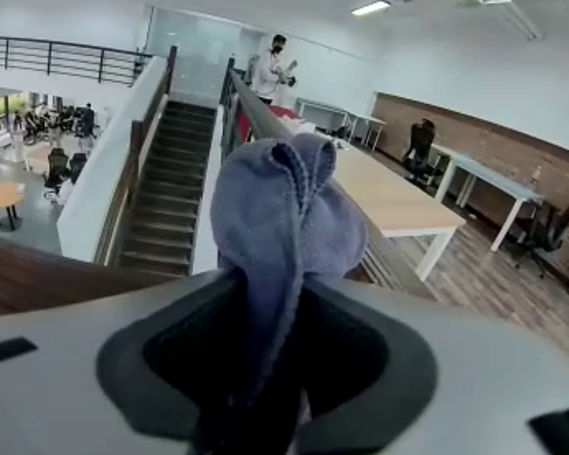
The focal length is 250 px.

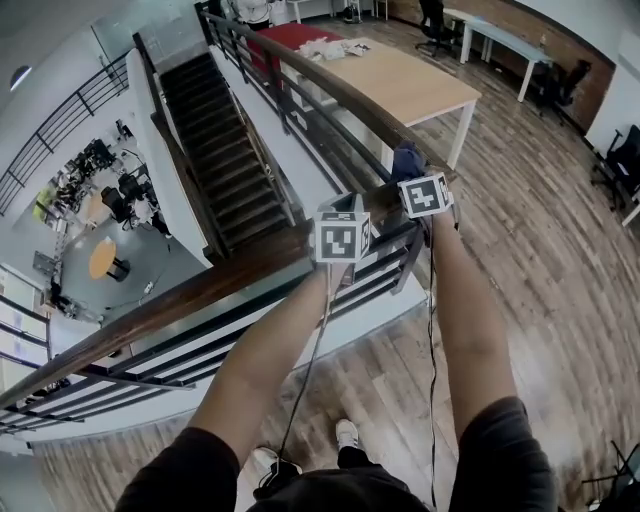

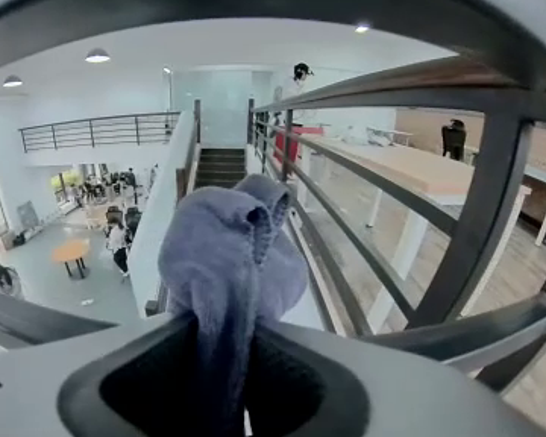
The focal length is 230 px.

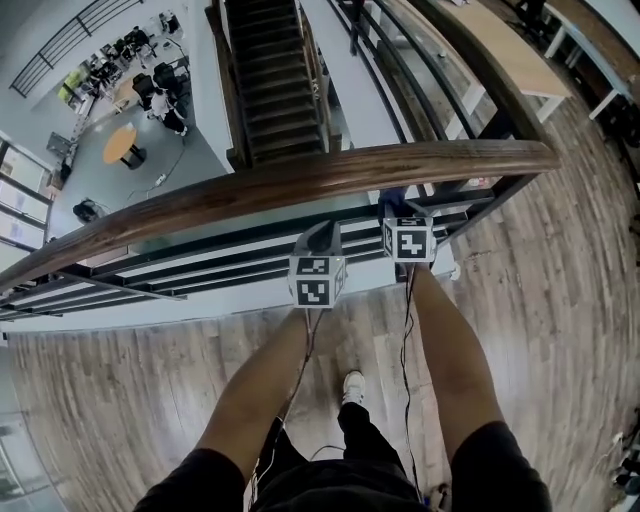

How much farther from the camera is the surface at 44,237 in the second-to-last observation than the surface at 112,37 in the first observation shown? 4.4 ft
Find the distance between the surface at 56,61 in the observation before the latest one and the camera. 12.5 ft
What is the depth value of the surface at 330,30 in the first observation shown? 15.7 ft
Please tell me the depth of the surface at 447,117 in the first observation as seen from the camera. 12.8 ft
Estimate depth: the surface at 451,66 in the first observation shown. 11.7 ft
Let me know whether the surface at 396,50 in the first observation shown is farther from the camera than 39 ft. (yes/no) No
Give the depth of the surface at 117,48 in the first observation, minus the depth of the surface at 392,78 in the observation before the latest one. 12.4 ft
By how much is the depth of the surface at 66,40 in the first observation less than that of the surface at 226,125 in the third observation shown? 11.5 ft
